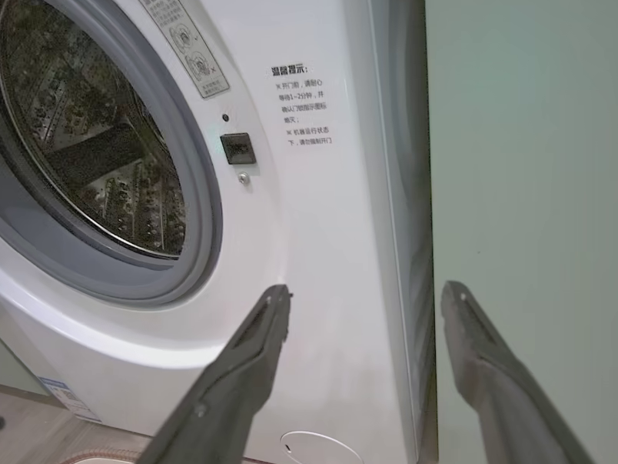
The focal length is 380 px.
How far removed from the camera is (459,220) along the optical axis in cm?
23.9

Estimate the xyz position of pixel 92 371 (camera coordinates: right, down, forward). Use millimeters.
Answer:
(-299, 194, 559)

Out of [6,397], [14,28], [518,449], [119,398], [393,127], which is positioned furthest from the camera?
[6,397]

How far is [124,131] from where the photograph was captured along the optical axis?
2.274 feet

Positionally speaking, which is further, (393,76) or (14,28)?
(14,28)

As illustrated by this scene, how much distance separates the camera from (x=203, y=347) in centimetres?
45.4

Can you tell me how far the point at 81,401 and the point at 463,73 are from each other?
2.429 feet

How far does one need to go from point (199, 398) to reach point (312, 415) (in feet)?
1.32

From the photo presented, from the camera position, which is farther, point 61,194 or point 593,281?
point 61,194

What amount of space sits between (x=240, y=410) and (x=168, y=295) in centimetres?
37.9

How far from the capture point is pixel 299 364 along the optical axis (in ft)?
1.25

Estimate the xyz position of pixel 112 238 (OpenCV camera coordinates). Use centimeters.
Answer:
(-25.9, 1.0, 53.4)

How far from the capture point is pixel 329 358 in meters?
0.36

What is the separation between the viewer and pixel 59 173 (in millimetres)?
534

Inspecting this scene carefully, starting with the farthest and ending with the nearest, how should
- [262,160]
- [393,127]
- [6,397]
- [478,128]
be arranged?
[6,397] > [262,160] > [393,127] > [478,128]

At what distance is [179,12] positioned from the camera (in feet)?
0.80

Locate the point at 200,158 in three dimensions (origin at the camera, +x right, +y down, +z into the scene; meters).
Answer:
(-0.083, -0.057, 0.304)

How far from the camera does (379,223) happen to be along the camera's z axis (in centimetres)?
26.3

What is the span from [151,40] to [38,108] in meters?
0.42

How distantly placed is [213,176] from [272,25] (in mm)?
138

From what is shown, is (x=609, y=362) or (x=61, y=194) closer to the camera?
(x=609, y=362)

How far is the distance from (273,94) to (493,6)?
129mm

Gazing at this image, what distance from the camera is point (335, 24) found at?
19.9 cm
